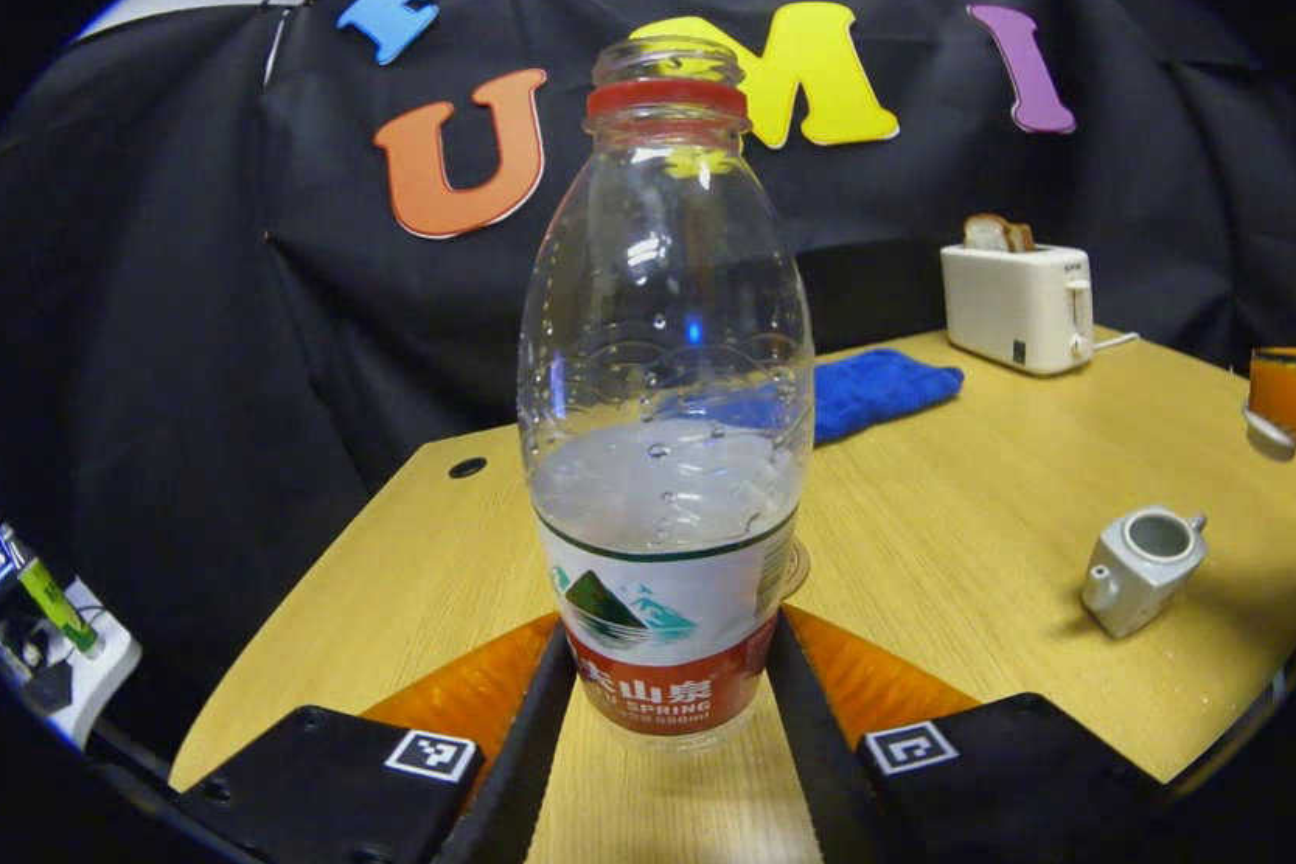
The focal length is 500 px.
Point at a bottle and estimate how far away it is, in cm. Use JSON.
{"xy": [667, 356], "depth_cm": 8.2}
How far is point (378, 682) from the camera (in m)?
0.245
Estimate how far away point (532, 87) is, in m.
0.545
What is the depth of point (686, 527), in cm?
8.7
